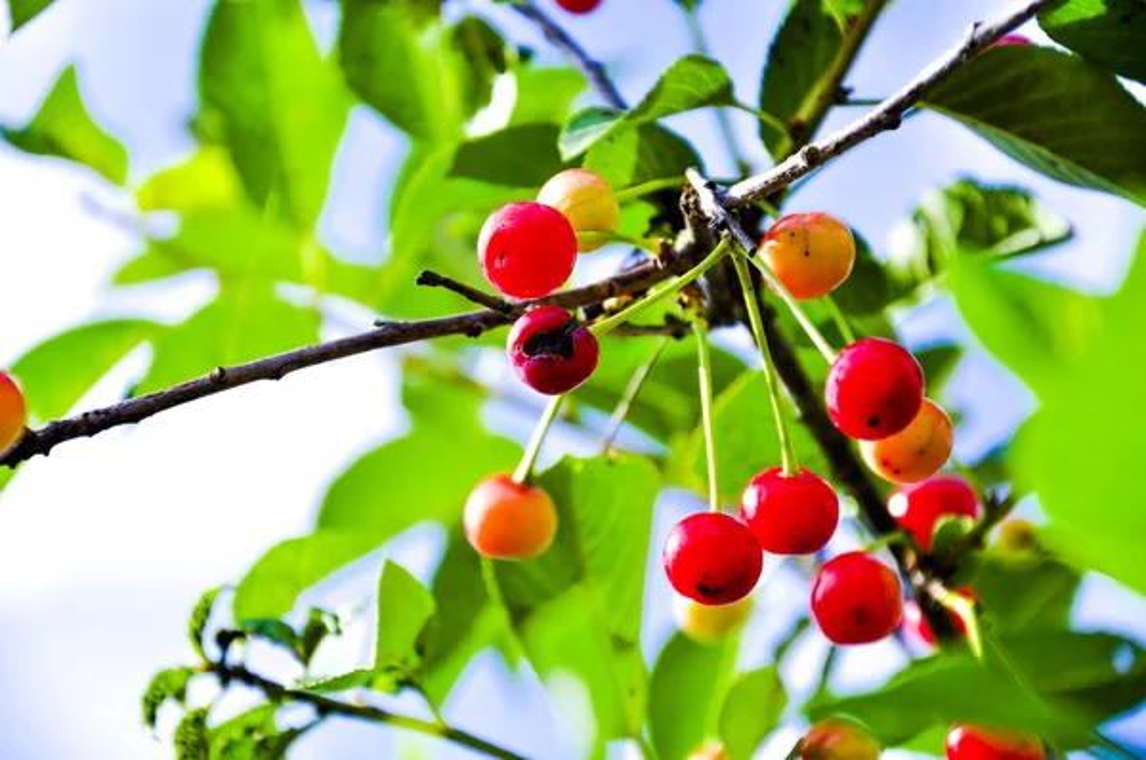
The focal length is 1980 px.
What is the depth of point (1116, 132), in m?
0.357
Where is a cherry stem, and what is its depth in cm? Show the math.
Location: (768, 369)
Endpoints: (740, 256), (793, 476)
Span in pixels = sqrt((793 - 740)^2 + (476 - 256)^2) = 226 px
Actual span: about 4.0 cm
Depth = focal length * actual span / span in pixels = 1980 * 4.0 / 226 = 35.0 cm
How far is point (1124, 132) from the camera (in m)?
0.356
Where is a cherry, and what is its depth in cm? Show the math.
Location: (873, 388)
Endpoints: (848, 434), (898, 344)
Span in pixels = sqrt((898 - 848)^2 + (434 - 344)^2) = 103 px
Actual span: about 1.7 cm
Depth = focal length * actual span / span in pixels = 1980 * 1.7 / 103 = 32.7 cm
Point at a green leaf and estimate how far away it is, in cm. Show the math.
Location: (969, 232)
Endpoints: (837, 291), (1051, 211)
Span in pixels = sqrt((1051 - 837)^2 + (291 - 211)^2) = 228 px
Actual span: about 5.2 cm
Depth = focal length * actual span / span in pixels = 1980 * 5.2 / 228 = 45.2 cm
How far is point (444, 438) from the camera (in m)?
0.517
